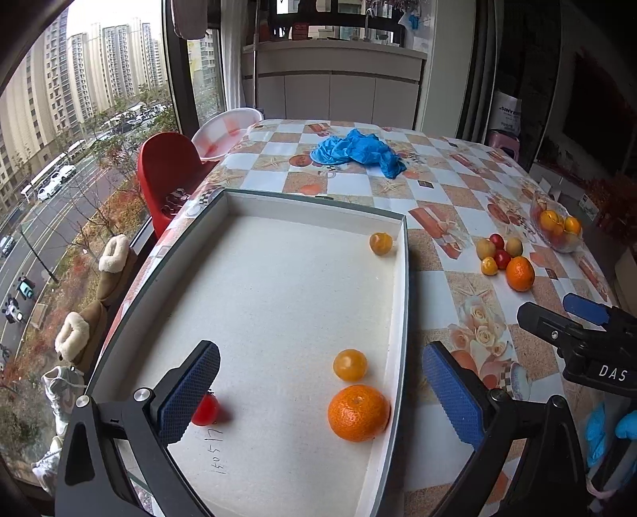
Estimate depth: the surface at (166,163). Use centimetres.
71.2 centimetres.
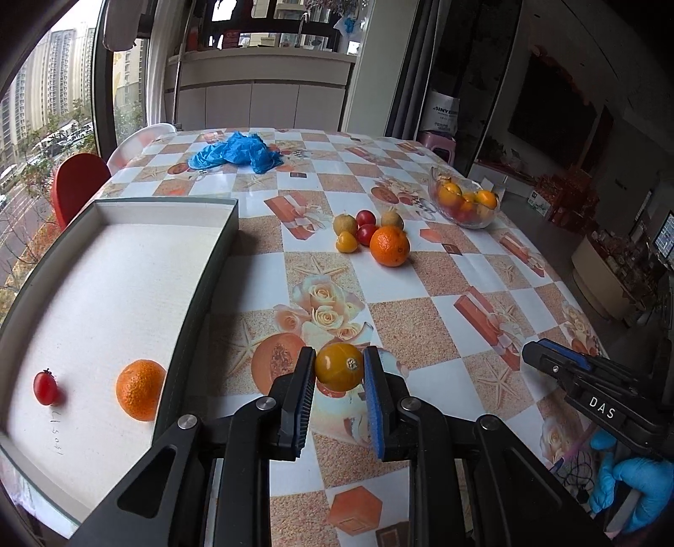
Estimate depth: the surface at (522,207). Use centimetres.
230.1 centimetres.
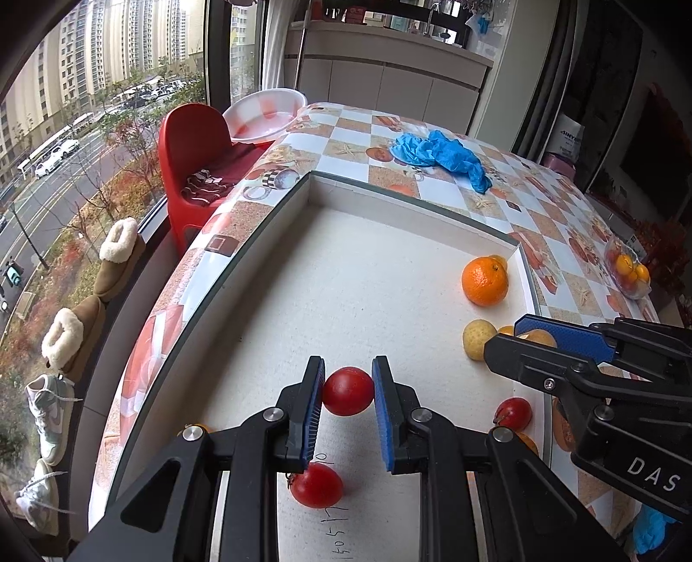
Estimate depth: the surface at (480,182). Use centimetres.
31.9 centimetres.
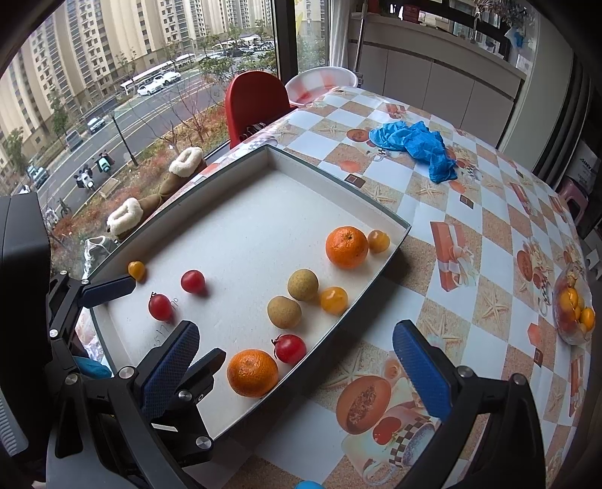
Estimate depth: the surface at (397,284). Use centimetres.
20.9 centimetres.
